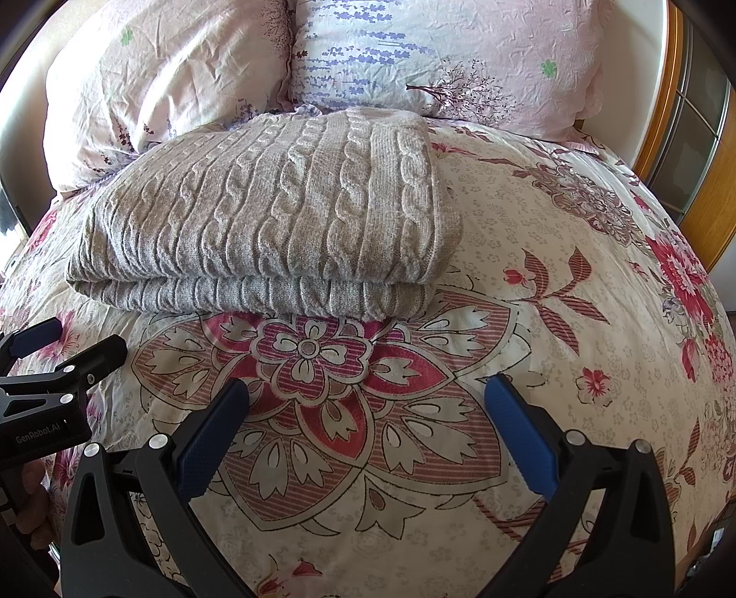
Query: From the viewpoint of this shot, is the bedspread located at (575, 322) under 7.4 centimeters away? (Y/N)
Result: N
